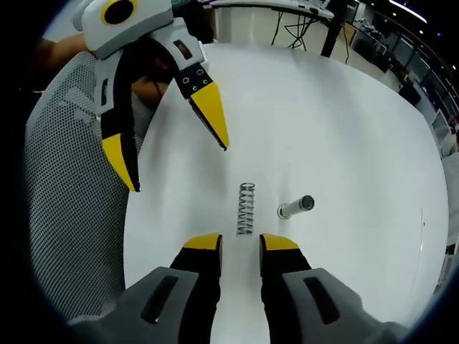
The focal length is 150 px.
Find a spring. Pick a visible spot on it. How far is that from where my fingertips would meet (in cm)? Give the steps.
Where the fingertips would meet: at (239, 239), depth: about 12.5 cm
Spring: at (247, 188), depth: about 15.7 cm
Ahead = object depth - fingertip depth = 15.7 - 12.5 = 3.2 cm
Right of the fingertips: about 0.9 cm
Down from the fingertips: about -4.3 cm
Straight-line distance = sqrt(ahead^2 + right^2 + down^2) = sqrt(3.2^2 + 0.9^2 + (-4.3)^2) = 5.4 cm
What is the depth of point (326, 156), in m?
0.17
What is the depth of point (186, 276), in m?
0.06
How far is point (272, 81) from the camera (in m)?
0.23
